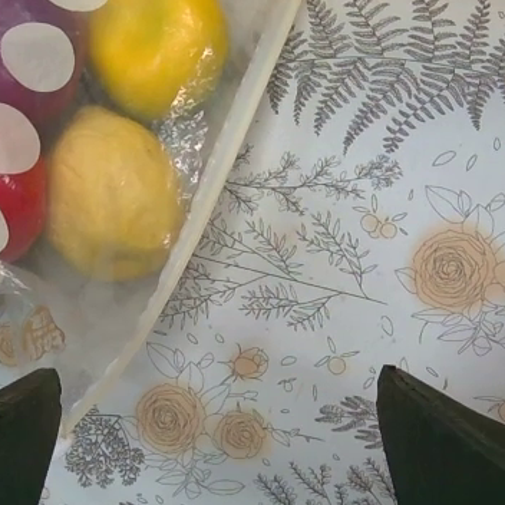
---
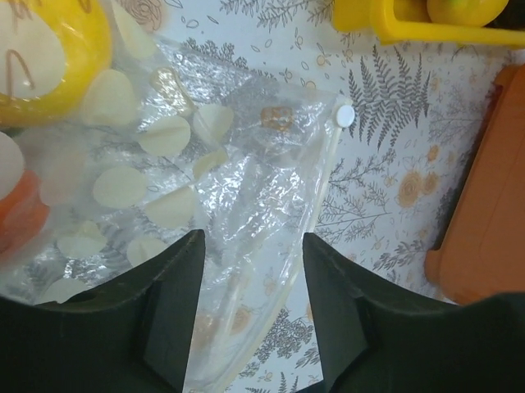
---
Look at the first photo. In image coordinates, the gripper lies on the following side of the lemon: right.
